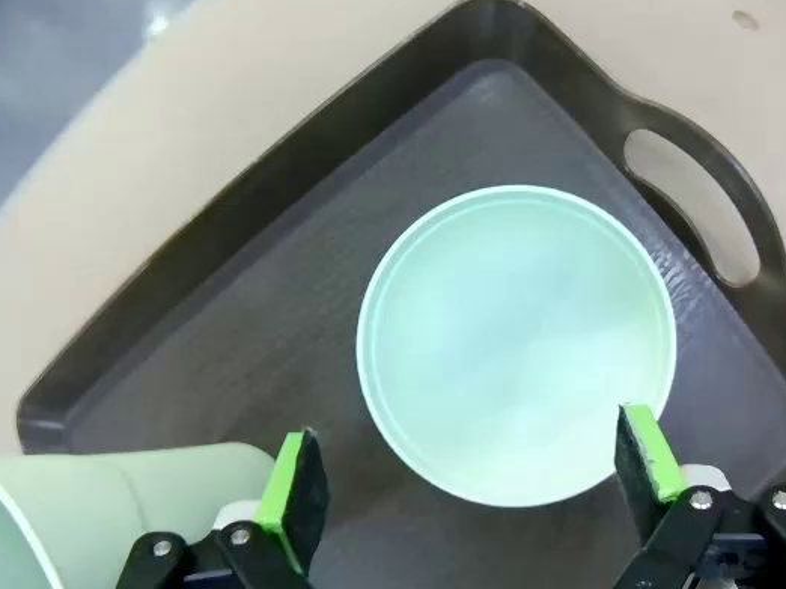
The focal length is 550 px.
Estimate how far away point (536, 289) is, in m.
0.223
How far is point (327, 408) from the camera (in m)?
0.250
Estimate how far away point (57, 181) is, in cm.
31.6
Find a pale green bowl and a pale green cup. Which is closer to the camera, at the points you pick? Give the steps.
Pale green bowl: pixel (514, 342), depth ≈ 22.5 cm
Pale green cup: pixel (115, 512), depth ≈ 12.6 cm
Comparison: 12.6 < 22.5
Closer to the camera: pale green cup
